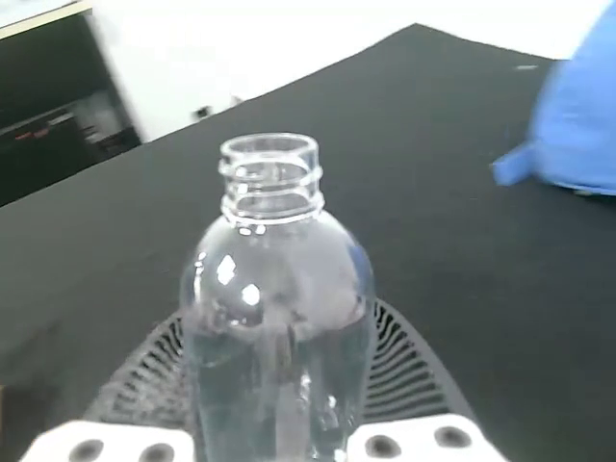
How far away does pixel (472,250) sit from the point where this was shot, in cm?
24.4 cm
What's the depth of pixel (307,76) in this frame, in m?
0.431 m
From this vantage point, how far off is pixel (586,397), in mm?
181 mm
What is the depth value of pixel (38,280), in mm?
308 mm
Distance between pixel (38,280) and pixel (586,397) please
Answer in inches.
13.0 in
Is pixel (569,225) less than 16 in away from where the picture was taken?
yes
